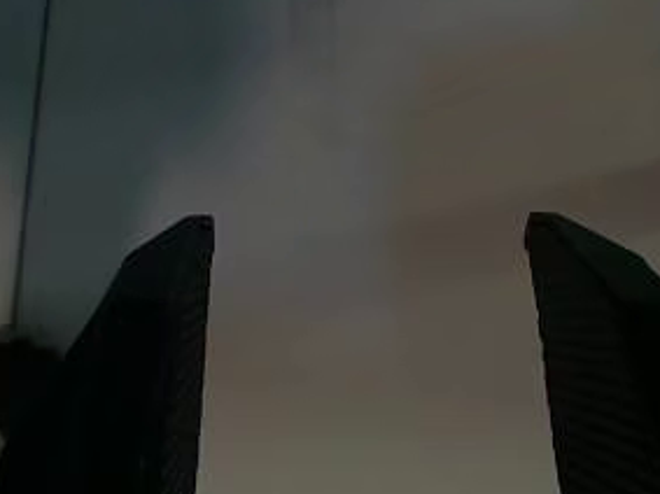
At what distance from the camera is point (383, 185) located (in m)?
0.643

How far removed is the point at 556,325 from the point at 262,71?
21.61 inches

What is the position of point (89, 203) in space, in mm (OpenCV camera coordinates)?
(-157, -29, 609)

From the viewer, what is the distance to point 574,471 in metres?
0.098

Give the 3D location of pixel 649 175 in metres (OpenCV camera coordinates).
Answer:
(0.220, -0.051, 0.669)

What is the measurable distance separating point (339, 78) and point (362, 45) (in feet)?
0.095

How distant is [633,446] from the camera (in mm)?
83

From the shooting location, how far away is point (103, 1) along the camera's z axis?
62.0 cm

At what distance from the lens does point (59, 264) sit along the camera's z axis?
60.5 cm

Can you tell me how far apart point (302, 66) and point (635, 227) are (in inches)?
10.01

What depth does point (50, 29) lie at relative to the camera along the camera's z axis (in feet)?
2.014

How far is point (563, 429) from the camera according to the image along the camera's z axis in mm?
103

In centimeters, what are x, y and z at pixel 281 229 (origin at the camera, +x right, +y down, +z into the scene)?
(-3.4, -1.3, 62.9)

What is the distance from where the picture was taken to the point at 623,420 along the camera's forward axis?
0.085 m

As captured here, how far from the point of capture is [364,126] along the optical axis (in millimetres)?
644
